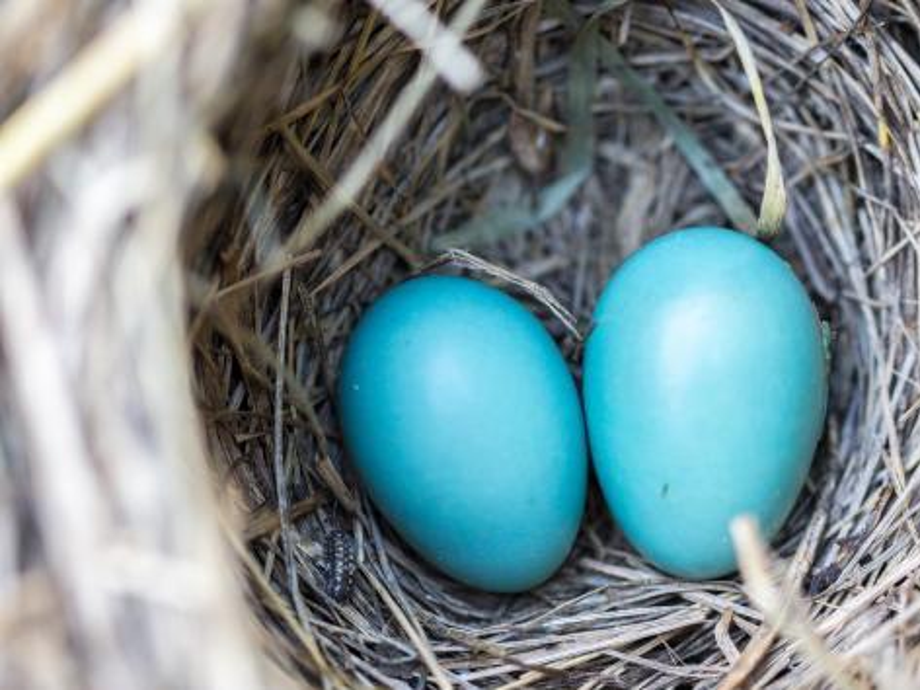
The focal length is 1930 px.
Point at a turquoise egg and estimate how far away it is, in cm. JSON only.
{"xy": [702, 396], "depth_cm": 15.3}
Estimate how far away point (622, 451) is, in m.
0.16
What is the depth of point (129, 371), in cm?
12.9
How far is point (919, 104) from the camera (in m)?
0.16
